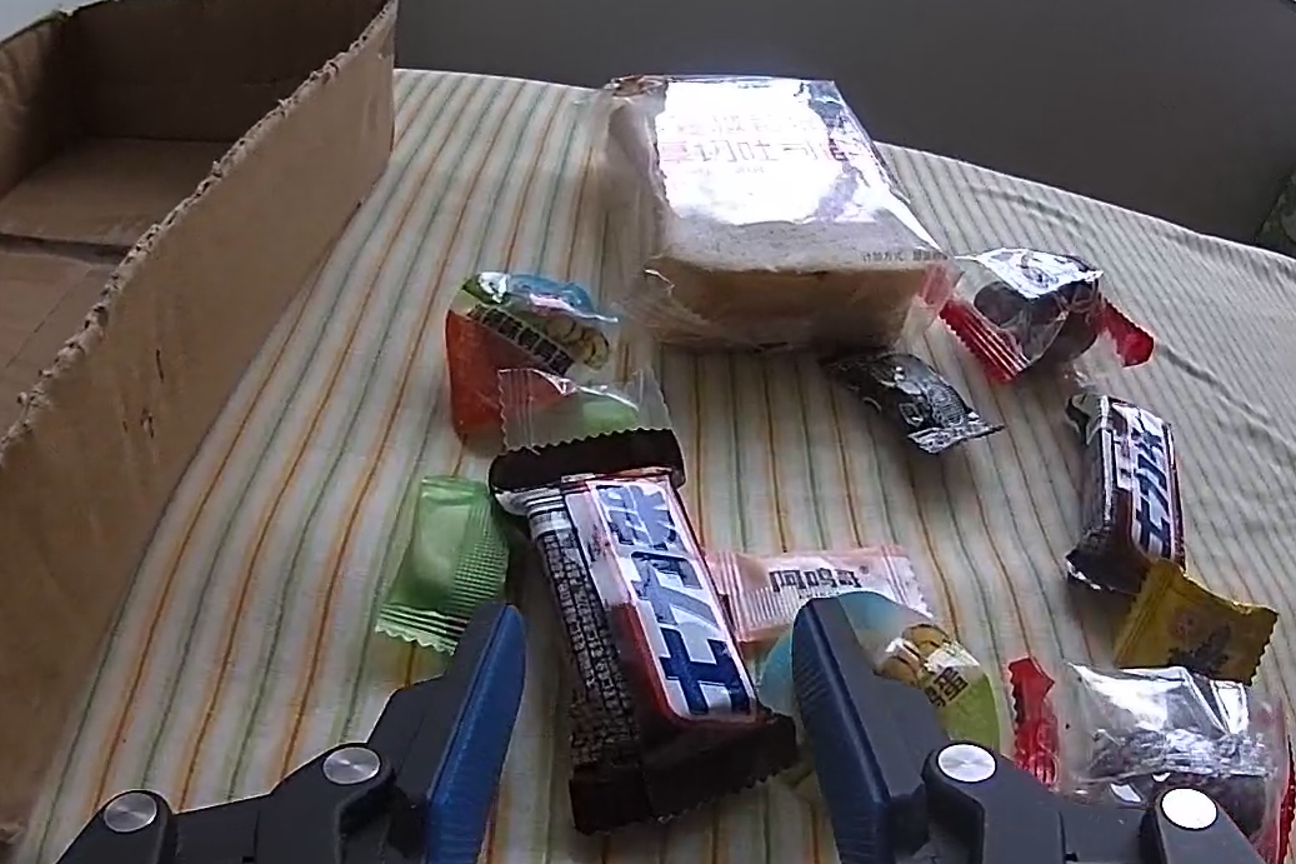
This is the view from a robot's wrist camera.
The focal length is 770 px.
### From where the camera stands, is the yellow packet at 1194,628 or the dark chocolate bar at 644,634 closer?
The dark chocolate bar is nearer the lens.

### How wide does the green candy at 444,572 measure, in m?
I'd estimate 0.022 m.

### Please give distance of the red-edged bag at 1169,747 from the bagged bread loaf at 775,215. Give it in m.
It's about 0.164 m.

